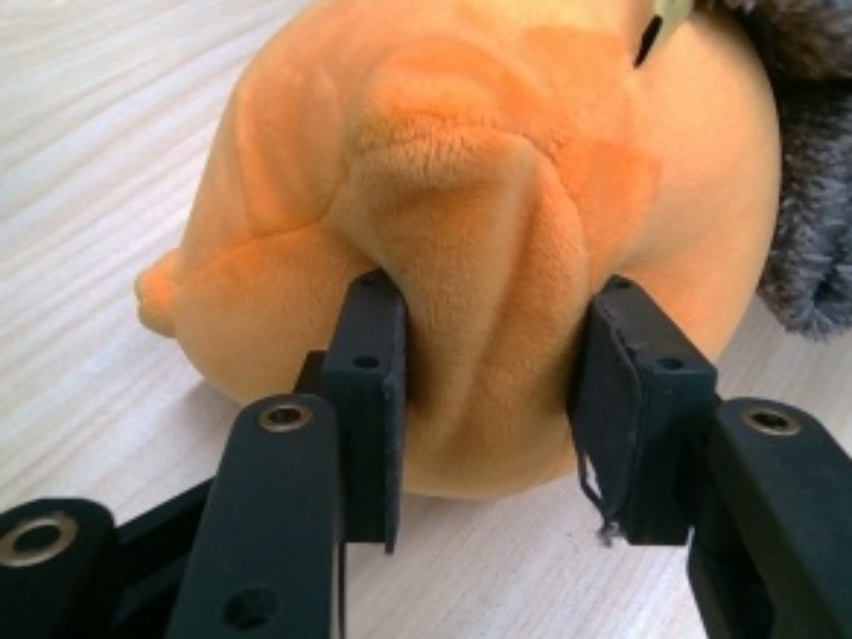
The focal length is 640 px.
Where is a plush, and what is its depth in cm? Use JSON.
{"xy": [497, 153], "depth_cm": 8.3}
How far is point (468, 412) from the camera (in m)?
0.097
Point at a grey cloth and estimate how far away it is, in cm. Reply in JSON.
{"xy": [835, 36], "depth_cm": 11.1}
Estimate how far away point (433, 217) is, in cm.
8.7
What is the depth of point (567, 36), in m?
0.107
